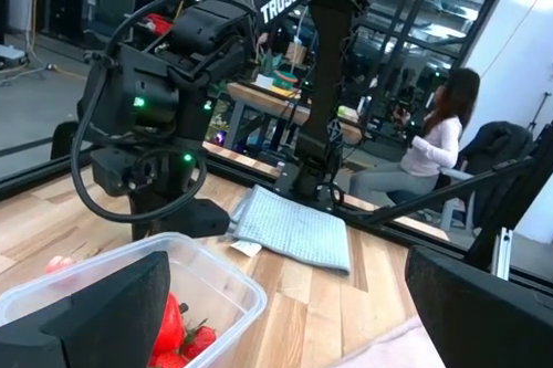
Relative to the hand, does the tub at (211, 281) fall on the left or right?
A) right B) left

B)

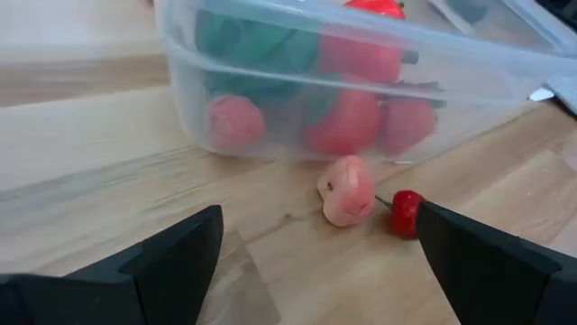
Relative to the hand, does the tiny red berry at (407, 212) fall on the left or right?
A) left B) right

B)

